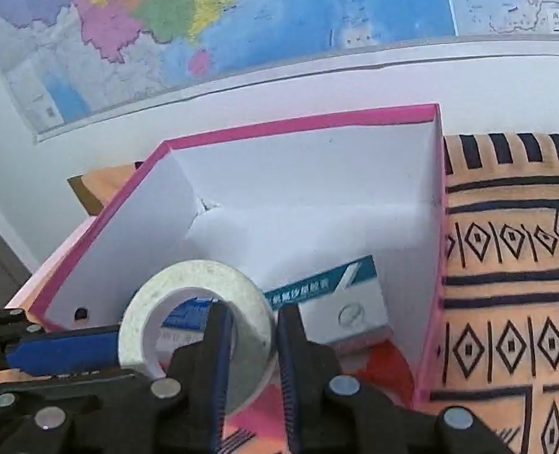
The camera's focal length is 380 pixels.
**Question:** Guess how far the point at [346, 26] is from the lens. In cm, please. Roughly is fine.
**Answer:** 30 cm.

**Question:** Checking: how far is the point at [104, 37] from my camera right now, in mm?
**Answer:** 416 mm.

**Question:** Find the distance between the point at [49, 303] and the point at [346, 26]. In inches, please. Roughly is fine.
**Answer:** 14 in.

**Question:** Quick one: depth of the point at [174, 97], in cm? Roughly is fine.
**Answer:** 44 cm.

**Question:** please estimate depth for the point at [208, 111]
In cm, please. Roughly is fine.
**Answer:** 44 cm.

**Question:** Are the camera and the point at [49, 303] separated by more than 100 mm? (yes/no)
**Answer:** Yes.

